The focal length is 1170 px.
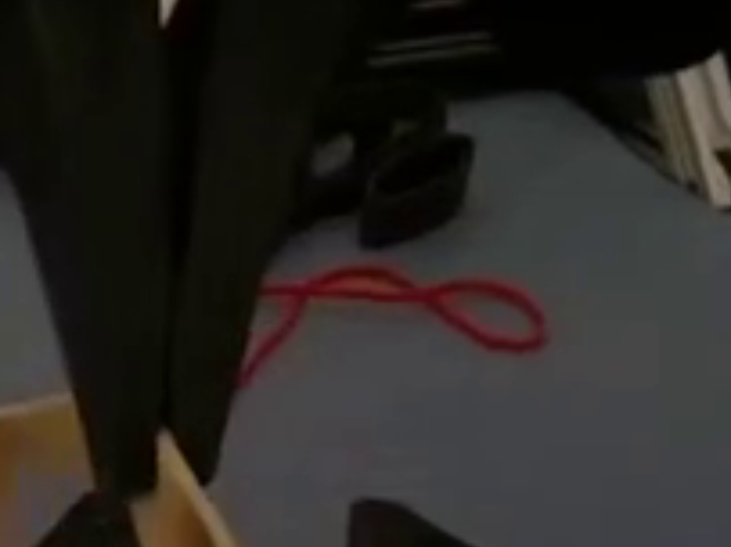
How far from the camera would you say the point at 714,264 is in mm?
384

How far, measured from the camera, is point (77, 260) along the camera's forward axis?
11.7 cm

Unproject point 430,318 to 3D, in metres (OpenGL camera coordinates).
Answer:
(0.018, -0.013, -0.349)

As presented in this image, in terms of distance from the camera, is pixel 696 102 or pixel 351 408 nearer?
pixel 351 408

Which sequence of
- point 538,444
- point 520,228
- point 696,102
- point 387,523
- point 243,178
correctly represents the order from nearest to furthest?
point 387,523
point 243,178
point 538,444
point 520,228
point 696,102

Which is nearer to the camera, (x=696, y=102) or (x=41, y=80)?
(x=41, y=80)

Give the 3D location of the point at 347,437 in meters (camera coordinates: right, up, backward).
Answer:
(-0.005, -0.042, -0.300)

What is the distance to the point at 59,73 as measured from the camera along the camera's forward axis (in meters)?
0.118

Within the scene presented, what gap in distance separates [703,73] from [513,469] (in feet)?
0.673

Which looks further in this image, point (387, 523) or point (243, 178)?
point (243, 178)

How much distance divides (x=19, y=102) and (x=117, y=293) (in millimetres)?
30

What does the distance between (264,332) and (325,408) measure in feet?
0.127

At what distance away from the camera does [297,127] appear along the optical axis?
0.128 m

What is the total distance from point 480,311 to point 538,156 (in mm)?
109

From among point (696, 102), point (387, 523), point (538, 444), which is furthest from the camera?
point (696, 102)

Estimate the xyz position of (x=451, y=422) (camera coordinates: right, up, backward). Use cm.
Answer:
(2.1, -3.9, -30.7)

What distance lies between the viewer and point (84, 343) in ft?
0.392

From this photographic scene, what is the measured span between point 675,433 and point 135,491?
0.725ft

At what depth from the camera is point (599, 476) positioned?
29.4cm

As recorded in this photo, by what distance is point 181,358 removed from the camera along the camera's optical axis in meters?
0.118

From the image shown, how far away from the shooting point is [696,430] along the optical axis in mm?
313

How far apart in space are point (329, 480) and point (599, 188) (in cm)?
18.5

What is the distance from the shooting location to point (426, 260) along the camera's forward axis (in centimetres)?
37.8
